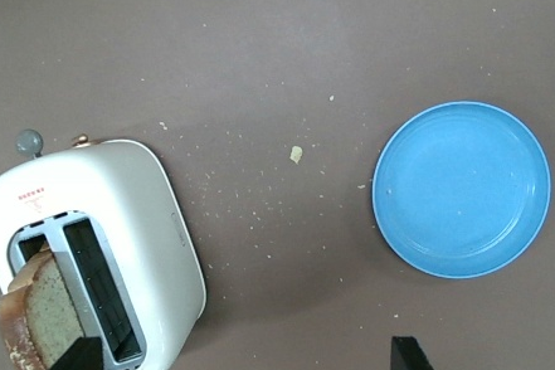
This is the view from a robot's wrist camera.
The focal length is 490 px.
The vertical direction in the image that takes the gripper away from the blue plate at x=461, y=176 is down.
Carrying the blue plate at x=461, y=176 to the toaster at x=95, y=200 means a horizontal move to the left in the frame.
